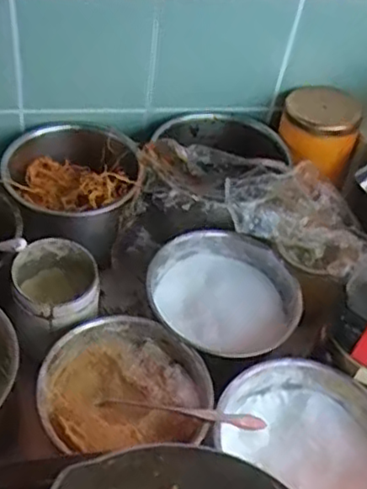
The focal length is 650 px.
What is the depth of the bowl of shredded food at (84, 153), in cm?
72.2
